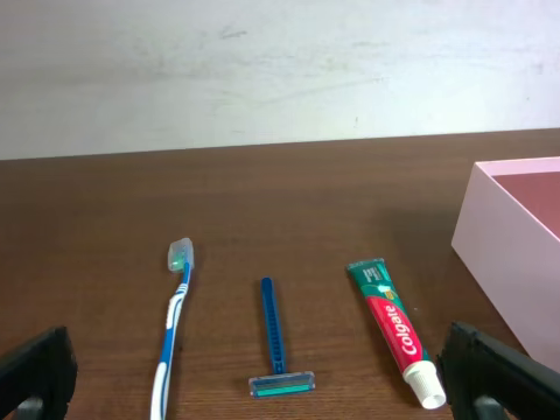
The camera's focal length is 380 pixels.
1. To centre the toothpaste tube by trimming the frame, which side should I trim, left or right?
left
2. To move the toothpaste tube away from the middle of the image, do I slide it right or left?
right
